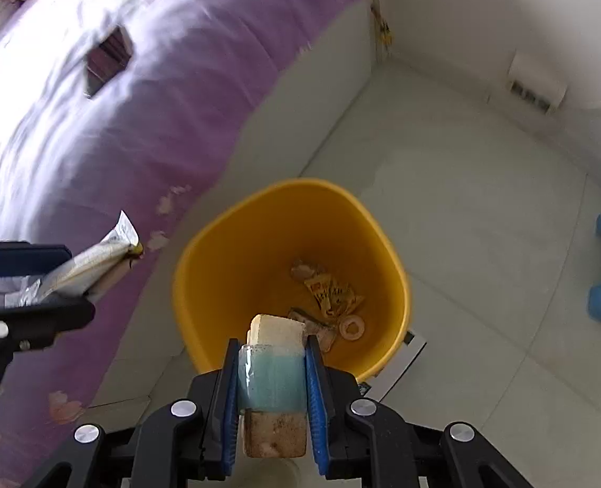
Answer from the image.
What's the distance from my viewpoint to the packet at (103, 256)? (Unit: metres)
0.13 m.

Guess how far the teal wrapper is from the lens. (Unit: metres)
0.10 m.

What's the camera depth reading for the bin at (193, 277)? (Unit: metres)
0.34 m.

